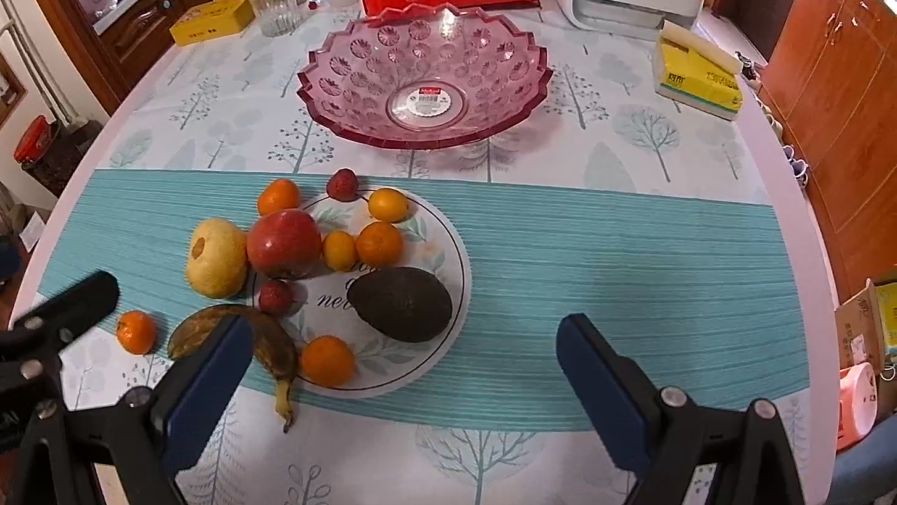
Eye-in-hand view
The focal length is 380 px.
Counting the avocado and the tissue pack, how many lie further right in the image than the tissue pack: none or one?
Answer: none
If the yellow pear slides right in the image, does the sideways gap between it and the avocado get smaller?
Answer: yes
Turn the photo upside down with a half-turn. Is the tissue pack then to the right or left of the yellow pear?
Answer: left
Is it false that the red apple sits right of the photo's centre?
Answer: yes
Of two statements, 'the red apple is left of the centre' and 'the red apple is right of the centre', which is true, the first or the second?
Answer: the first
